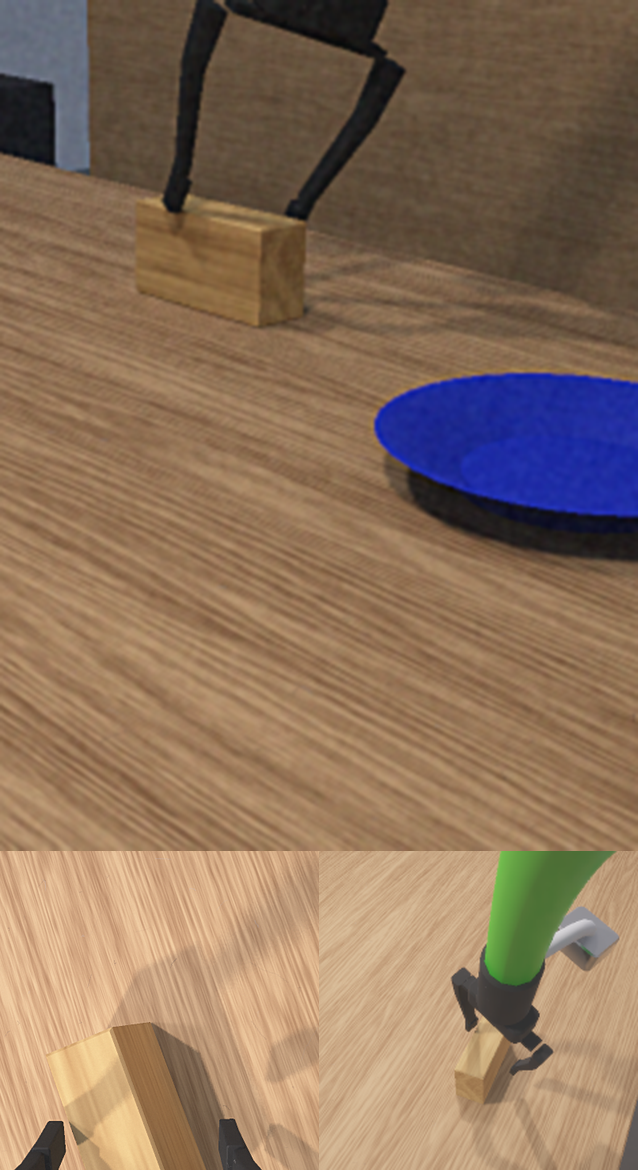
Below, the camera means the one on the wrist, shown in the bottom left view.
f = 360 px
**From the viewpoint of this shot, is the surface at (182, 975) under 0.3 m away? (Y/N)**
Y

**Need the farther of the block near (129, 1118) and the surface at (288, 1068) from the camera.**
the surface at (288, 1068)

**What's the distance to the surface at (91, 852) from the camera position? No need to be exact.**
21 cm

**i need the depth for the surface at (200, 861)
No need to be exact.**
19 cm

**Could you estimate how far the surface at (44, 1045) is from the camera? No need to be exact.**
22 cm

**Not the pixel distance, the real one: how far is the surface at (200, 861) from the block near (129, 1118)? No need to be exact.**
13 cm

